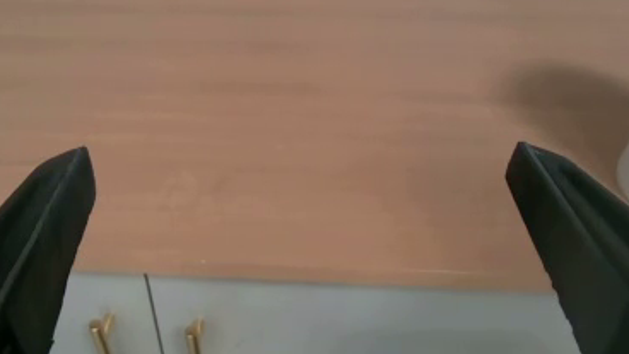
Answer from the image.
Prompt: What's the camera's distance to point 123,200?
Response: It's roughly 18.3 inches from the lens.

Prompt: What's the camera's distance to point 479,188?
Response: It's roughly 20.0 inches from the lens.

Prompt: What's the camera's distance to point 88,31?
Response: It's roughly 28.5 inches from the lens.

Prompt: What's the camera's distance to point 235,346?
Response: It's roughly 19.3 inches from the lens.

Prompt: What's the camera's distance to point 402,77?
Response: It's roughly 26.0 inches from the lens.

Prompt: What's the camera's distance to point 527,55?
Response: It's roughly 28.6 inches from the lens.

